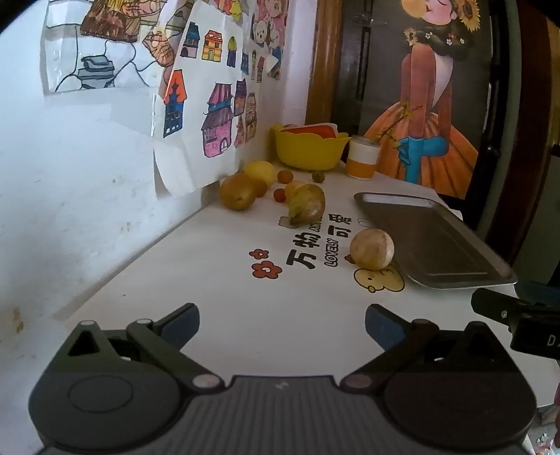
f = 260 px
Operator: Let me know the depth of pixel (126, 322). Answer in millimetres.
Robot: About 173 mm
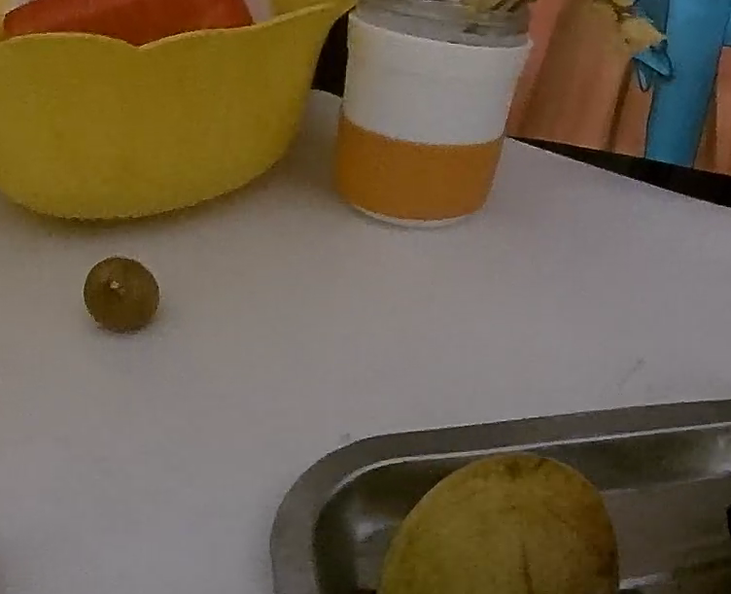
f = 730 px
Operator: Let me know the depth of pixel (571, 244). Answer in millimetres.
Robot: About 350 mm
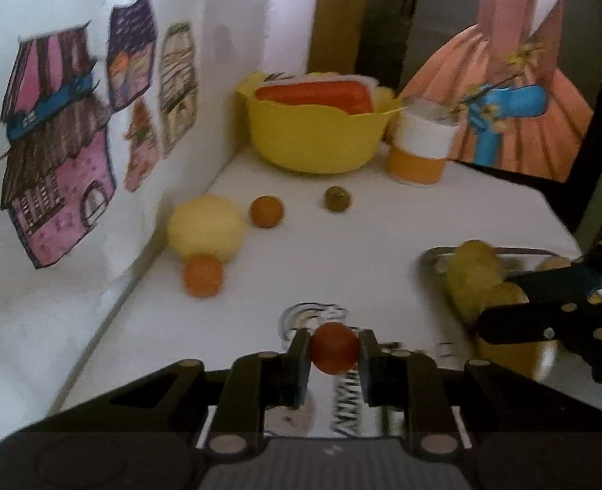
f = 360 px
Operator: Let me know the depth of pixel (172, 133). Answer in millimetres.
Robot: About 268 mm
